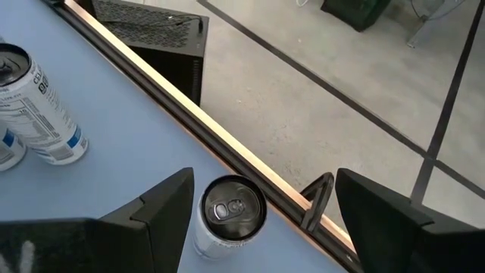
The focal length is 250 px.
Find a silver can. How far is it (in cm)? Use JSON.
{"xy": [231, 208], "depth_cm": 19.4}
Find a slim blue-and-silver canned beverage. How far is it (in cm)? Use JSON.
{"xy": [34, 114], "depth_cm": 24.0}
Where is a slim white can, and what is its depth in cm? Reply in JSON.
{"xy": [12, 147], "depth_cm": 30.2}
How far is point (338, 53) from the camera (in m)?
2.036
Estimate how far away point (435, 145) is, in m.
1.692
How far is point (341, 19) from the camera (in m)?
2.316
